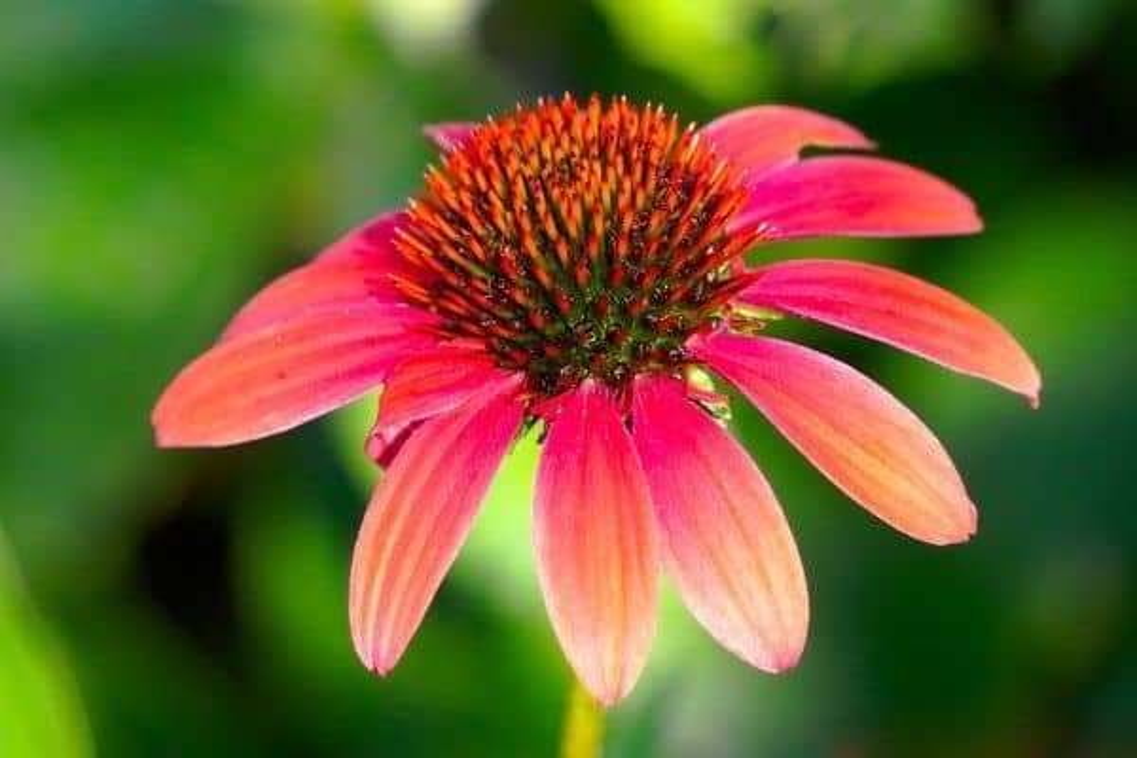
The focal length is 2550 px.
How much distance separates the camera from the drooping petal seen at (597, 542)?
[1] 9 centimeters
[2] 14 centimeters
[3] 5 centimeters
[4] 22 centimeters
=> [4]
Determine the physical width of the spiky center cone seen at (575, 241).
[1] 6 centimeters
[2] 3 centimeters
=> [2]
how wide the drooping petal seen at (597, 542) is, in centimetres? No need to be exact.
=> 1 centimeter
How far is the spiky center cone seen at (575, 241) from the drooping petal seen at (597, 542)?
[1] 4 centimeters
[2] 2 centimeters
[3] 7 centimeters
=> [1]
